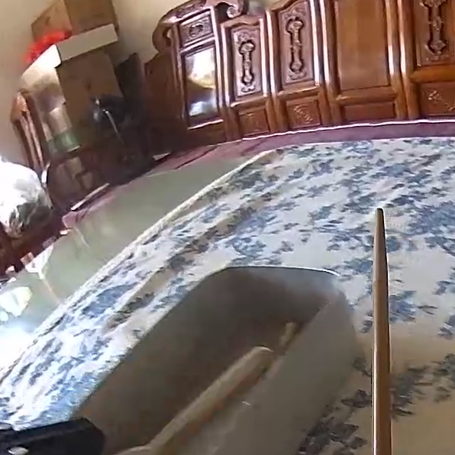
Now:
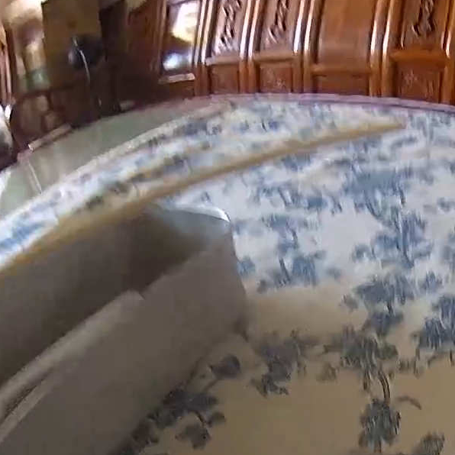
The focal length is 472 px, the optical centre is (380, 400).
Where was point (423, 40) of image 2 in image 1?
[438, 57]
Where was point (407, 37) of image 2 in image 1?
[422, 56]
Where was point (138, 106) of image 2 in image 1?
[173, 156]
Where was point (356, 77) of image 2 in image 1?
[381, 102]
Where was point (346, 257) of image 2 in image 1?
[432, 292]
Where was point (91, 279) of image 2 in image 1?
[207, 336]
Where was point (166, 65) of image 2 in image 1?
[192, 112]
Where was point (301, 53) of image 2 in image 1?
[323, 86]
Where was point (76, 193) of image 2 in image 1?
[152, 253]
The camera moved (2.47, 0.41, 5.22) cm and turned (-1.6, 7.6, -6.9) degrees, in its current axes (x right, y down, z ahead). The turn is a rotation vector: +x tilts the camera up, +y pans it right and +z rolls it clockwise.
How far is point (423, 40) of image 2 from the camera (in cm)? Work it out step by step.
In image 1: (438, 57)
Lens distortion: too large to triangulate
Estimated depth: about 100.1 cm
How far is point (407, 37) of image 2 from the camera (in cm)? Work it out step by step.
In image 1: (422, 56)
Lens distortion: too large to triangulate
Estimated depth: about 101.0 cm
